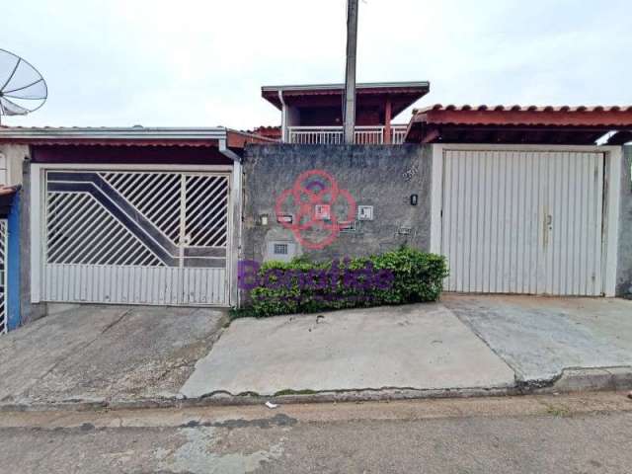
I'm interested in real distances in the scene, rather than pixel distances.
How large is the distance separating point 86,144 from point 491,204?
20.1ft

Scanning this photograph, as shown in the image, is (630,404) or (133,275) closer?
(630,404)

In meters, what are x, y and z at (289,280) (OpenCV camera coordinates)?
(-0.36, 0.61, 4.73)

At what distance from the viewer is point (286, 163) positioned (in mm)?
5277

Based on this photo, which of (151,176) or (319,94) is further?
(319,94)

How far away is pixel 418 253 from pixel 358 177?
145cm

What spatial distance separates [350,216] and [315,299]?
138cm

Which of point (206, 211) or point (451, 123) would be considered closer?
point (451, 123)

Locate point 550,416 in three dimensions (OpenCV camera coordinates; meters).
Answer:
(1.80, 1.38, 2.62)

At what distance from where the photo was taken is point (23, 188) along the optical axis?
17.8 ft

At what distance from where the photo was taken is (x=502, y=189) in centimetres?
523

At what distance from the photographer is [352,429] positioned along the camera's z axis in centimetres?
253

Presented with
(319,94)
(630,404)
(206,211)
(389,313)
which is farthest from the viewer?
(319,94)

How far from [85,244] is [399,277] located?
5029mm

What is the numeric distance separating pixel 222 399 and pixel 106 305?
360cm

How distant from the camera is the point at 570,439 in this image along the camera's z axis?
7.62 feet

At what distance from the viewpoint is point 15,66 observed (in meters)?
5.88

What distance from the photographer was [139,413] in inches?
117

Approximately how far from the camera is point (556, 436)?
2359mm

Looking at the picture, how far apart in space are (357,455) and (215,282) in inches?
148

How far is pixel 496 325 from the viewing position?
4016 mm

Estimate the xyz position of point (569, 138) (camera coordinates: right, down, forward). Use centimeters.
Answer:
(383, -149, 515)

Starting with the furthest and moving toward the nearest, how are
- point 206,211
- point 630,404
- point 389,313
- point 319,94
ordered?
point 319,94, point 206,211, point 389,313, point 630,404
